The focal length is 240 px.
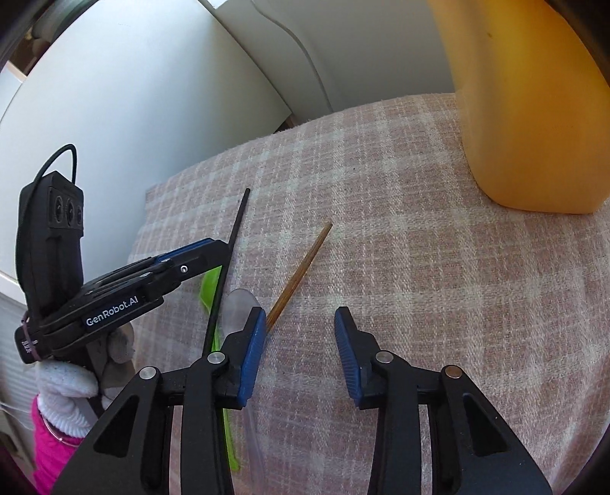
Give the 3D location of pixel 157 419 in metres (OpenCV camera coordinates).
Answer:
(-0.044, 0.051, 0.048)

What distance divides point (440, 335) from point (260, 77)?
20.62 inches

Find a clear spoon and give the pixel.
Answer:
(239, 304)

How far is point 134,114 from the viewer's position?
26.4 centimetres

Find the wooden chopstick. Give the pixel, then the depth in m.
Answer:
(300,270), 0.149 m

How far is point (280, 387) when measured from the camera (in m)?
0.126

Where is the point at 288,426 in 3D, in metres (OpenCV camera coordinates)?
(-0.007, 0.104, 0.113)

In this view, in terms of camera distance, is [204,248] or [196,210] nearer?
[204,248]

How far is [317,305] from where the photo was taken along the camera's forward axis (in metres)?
0.137

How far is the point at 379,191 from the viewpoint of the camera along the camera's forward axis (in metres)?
0.145

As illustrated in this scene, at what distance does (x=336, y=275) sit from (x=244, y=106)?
16.97 inches

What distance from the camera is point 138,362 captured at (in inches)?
7.96

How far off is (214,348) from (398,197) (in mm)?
168

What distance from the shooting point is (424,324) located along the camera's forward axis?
0.341 ft

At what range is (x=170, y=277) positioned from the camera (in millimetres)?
126

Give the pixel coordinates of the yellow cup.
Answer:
[525, 106]

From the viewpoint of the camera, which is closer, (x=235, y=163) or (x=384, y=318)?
(x=384, y=318)

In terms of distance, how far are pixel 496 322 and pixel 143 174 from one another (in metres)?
0.481

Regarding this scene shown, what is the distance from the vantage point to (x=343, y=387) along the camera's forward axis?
110mm

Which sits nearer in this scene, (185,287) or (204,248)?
(204,248)
